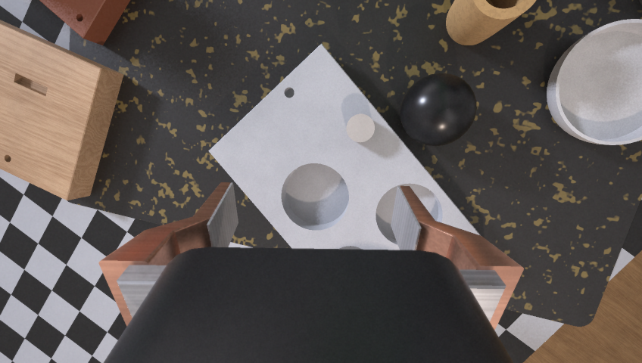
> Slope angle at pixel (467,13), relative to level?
89 degrees
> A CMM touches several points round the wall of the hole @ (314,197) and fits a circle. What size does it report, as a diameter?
4.3 cm
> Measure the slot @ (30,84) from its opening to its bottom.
0.4 cm
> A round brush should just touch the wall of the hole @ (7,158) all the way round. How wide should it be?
0.5 cm
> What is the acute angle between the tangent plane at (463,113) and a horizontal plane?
29 degrees
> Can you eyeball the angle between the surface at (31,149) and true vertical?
90 degrees
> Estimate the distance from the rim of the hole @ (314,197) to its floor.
1.3 cm
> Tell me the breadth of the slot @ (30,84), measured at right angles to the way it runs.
0.6 cm
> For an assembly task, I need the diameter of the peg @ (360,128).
1.6 cm
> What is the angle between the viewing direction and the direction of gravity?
11 degrees
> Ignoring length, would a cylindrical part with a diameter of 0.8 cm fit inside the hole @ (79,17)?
no
